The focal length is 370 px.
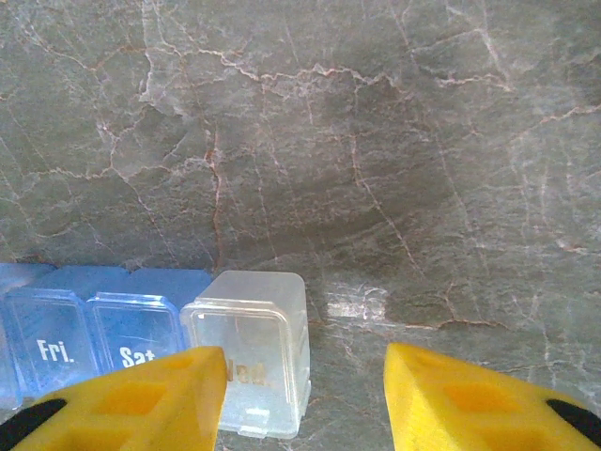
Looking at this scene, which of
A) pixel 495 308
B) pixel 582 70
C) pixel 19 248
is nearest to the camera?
pixel 582 70

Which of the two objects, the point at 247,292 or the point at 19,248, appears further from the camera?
the point at 19,248

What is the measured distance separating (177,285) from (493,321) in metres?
0.09

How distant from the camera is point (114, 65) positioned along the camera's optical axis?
9.8 centimetres

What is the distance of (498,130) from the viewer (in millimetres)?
83

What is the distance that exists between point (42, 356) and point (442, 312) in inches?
4.57

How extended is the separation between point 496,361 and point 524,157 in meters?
0.06

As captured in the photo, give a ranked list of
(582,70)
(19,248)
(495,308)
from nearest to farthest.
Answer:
(582,70) < (495,308) < (19,248)

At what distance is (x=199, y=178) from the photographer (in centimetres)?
10.3

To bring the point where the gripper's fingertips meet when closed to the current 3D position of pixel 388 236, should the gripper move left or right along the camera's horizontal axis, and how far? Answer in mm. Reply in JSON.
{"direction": "right", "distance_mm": 22}

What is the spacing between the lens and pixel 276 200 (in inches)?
3.95

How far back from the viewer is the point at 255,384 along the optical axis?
0.307 feet

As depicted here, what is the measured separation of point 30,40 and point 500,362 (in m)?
0.16

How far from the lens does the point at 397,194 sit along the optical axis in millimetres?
93

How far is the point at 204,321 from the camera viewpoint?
91 mm

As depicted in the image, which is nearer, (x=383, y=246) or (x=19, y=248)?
(x=383, y=246)

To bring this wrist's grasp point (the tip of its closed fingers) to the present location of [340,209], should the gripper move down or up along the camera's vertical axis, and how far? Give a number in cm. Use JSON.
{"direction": "up", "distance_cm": 3.8}

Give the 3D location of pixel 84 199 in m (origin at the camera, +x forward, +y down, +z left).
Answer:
(0.114, -0.007, 0.069)

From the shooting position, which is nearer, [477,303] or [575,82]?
[575,82]

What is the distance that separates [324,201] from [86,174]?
73 mm

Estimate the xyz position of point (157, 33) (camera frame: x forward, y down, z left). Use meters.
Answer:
(0.093, -0.048, 0.037)

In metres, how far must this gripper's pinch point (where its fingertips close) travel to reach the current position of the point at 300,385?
0.01

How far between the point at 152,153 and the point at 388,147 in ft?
0.21

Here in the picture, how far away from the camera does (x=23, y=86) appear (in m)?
0.11

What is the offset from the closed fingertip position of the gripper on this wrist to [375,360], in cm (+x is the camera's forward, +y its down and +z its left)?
(1.7, 0.6, -2.1)

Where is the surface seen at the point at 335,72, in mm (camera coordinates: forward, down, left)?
(87, -35, -7)

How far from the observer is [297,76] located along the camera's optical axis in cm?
8.9
